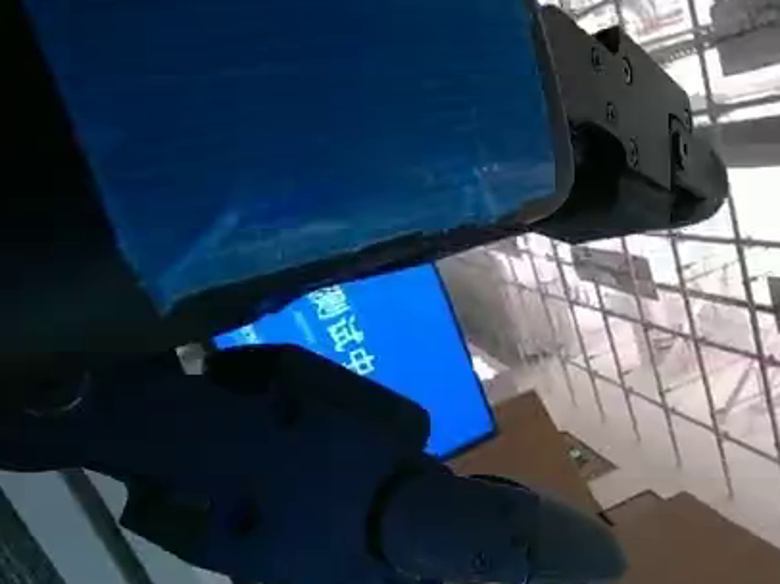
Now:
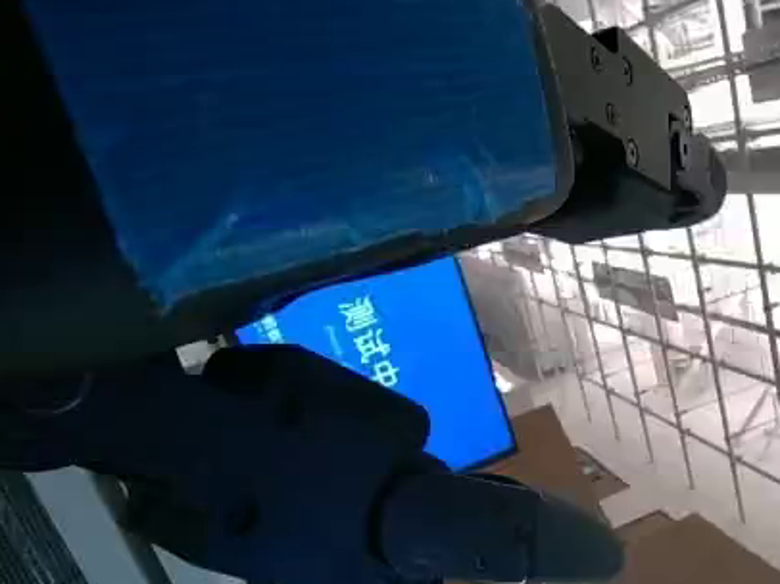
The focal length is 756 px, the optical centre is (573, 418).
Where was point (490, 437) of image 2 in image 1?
[469, 420]
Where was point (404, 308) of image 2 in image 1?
[380, 296]
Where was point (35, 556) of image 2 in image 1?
[14, 563]
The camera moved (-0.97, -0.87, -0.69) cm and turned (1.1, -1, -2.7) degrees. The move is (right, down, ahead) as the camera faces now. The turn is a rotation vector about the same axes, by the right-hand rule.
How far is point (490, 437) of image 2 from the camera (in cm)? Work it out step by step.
Same point in image 1: (469, 420)
Lens distortion: small
Corrected for the turn = (469, 420) rotated by (-1.1, 1, 2.7) degrees = (482, 430)
Shift in x = 482 - 490 = -8 px, too small to triangulate
Depth ≈ 133.1 cm
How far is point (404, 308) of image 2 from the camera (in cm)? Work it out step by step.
Same point in image 1: (380, 296)
Lens distortion: small
Corrected for the turn = (380, 296) rotated by (-1.1, 1, 2.7) degrees = (400, 303)
Shift in y = 303 - 308 = -5 px, too small to triangulate
Depth ≈ 117.7 cm
